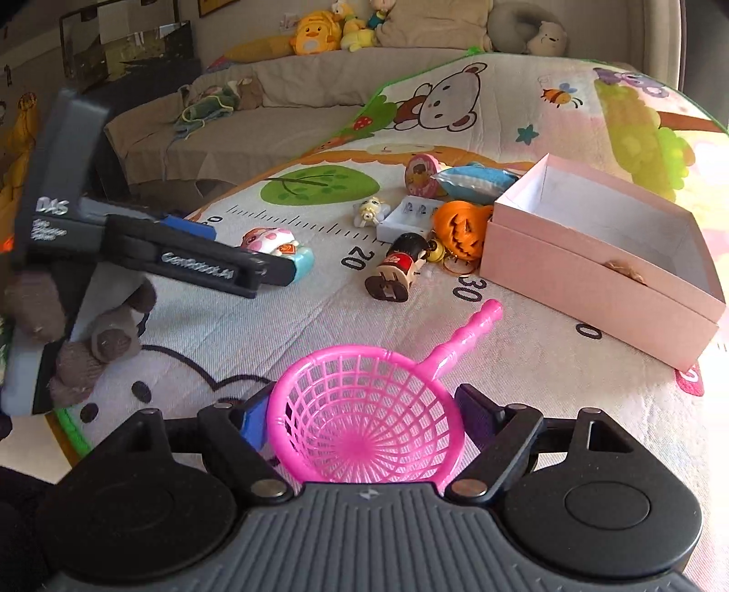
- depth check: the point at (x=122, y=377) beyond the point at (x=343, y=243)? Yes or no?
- no
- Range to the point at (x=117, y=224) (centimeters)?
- 11.4 centimeters
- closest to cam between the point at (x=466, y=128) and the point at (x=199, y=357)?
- the point at (x=199, y=357)
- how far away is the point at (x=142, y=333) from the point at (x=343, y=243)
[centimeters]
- 19.7 centimeters
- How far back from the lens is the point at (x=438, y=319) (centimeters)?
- 23.5 centimeters
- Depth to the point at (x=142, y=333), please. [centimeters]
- 22.9 centimeters
